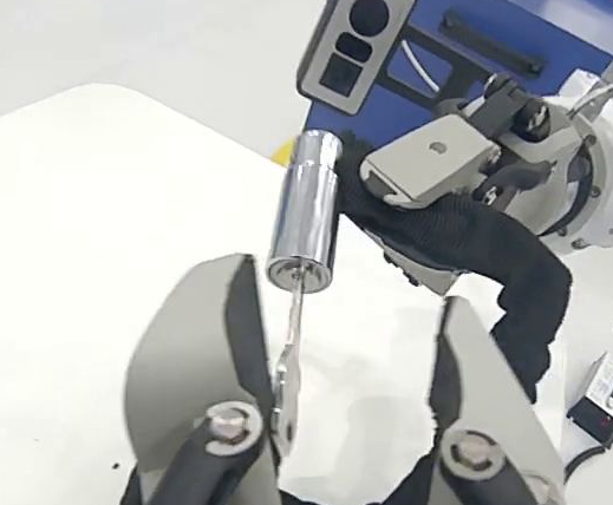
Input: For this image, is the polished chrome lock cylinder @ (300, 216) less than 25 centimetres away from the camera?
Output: Yes
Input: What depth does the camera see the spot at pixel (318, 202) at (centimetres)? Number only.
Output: 15.8
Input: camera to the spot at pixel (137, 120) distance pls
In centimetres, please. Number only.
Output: 63.8
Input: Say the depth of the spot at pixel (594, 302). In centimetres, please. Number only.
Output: 185.8
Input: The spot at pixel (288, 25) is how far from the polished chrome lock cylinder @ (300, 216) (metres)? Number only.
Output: 2.809
